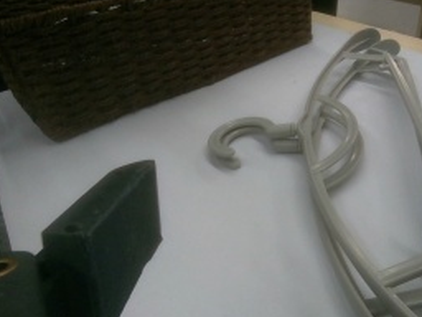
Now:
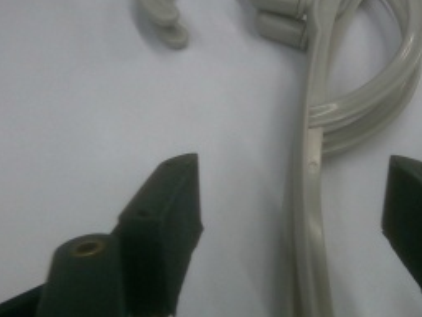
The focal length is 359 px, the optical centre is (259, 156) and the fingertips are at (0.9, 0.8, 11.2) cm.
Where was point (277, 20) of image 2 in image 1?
[283, 142]
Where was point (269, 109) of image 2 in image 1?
[292, 181]
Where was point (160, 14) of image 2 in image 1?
[224, 151]
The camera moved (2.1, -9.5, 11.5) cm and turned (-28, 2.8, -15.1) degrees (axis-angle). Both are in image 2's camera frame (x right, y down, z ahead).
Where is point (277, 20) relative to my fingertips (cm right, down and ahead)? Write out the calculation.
In image 1: (283, 142)
Lens distortion: small
With the camera's turn undone = (283, 142) rotated by (28, -2.8, 15.1) degrees = (297, -45)
Parallax in y = -45 - 20 = -65 px
Pixels from centre = -45 - 156 = -201 px
Depth = (focal length · move down - pixels from centre · move ahead) / parallax = (359 · (-9.5) - (-201) · 11.5) / (-65) = (-3410.5 - (-2311.5)) / (-65) = -1099 / (-65) = 16.9 cm
Right of the camera = (x - centre x) · depth / focal length = (277 - 259) · 16.9 / 359 = 0.8 cm
Down from the camera = (y - centre y) · depth / focal length = (20 - 156) · 16.9 / 359 = -6.4 cm
From the fingertips = (right, down, depth) - fingertips = (0.8, -6.4, 16.9) - (0.9, 0.8, 11.2) = (-0.1, -7.2, 5.7) cm
Would the fingertips close on that exact spot? no
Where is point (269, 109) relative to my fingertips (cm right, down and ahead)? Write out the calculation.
In image 1: (292, 181)
Lens distortion: small
With the camera's turn undone = (292, 181) rotated by (28, -2.8, 15.1) degrees = (293, 5)
Parallax in y = 5 - 109 = -104 px
Pixels from centre = 5 - 156 = -151 px
Depth = (focal length · move down - pixels from centre · move ahead) / parallax = (359 · (-9.5) - (-151) · 11.5) / (-104) = (-3410.5 - (-1736.5)) / (-104) = -1674 / (-104) = 16.1 cm
Right of the camera = (x - centre x) · depth / focal length = (269 - 259) · 16.1 / 359 = 0.4 cm
Down from the camera = (y - centre y) · depth / focal length = (109 - 156) · 16.1 / 359 = -2.1 cm
From the fingertips = (right, down, depth) - fingertips = (0.4, -2.1, 16.1) - (0.9, 0.8, 11.2) = (-0.5, -2.9, 4.9) cm
Would the fingertips close on that exact spot? no
